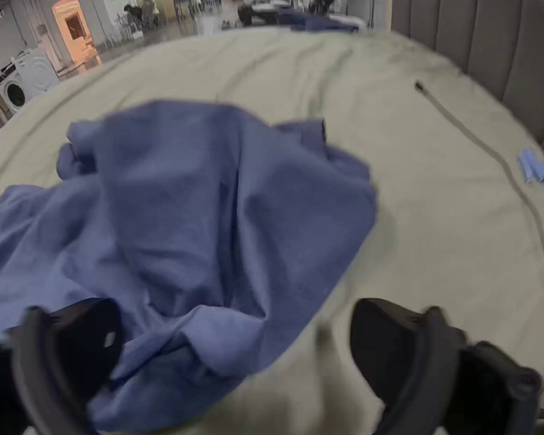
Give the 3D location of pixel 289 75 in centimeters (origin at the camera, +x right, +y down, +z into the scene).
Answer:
(3.6, -23.3, 32.4)

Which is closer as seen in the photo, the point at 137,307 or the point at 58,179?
the point at 137,307

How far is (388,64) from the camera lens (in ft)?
1.234

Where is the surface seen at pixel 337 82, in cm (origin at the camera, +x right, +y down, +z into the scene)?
(10.9, -20.6, 30.4)

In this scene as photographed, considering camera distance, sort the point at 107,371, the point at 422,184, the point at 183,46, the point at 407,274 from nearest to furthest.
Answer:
the point at 107,371 → the point at 407,274 → the point at 422,184 → the point at 183,46

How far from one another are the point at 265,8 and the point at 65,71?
540.1 centimetres

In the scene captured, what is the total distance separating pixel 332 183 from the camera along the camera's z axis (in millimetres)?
178

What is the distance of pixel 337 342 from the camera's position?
4.70 inches

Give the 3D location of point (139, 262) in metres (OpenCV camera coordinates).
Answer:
(-0.077, 0.028, 0.115)

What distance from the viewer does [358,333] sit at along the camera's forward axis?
0.121 m

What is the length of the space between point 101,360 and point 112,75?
73.2 centimetres

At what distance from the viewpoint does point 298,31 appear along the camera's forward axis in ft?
1.921

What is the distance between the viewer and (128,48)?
10.575 ft

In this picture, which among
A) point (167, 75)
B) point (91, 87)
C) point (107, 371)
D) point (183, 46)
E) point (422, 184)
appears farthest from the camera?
point (183, 46)

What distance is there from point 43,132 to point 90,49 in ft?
25.282

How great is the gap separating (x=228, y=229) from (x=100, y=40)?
7.968 metres

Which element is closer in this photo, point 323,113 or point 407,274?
point 407,274

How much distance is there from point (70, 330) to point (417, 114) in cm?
41.0

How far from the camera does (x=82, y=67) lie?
3.097m

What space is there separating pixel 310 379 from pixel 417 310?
8.2 centimetres

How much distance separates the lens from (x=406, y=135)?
0.751 feet

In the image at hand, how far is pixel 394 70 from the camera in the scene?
354 millimetres
